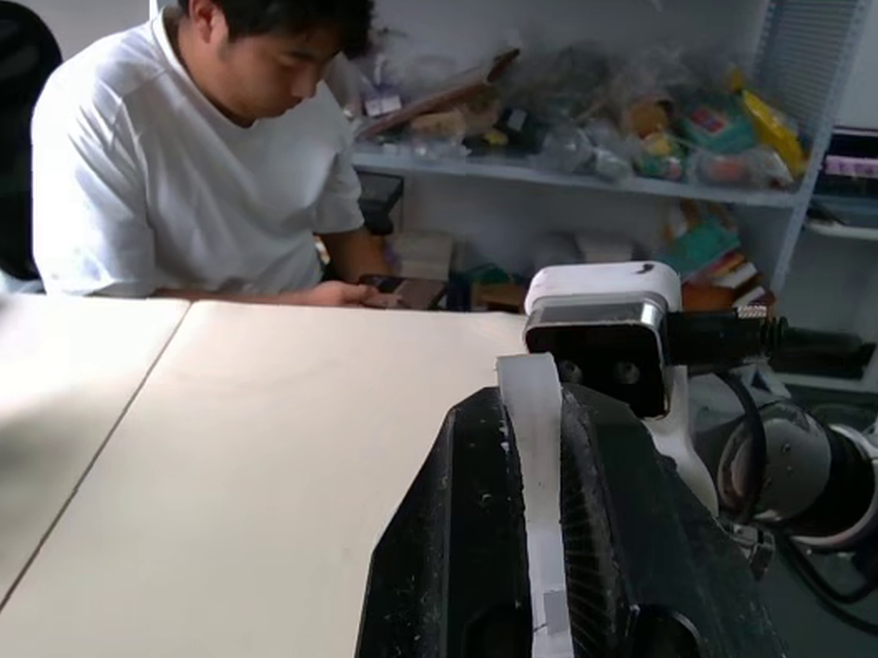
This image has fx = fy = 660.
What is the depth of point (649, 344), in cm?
19.0
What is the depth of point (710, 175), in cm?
155.0
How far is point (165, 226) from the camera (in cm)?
86.2
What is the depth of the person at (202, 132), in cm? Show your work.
Real size ≈ 42.1 cm
Endpoints: (32, 132), (350, 132)
Apparent size = 350 - 32 = 318 px
Distance = focal length · real size / apparent size = 660 · 42.1 / 318 = 87.4 cm
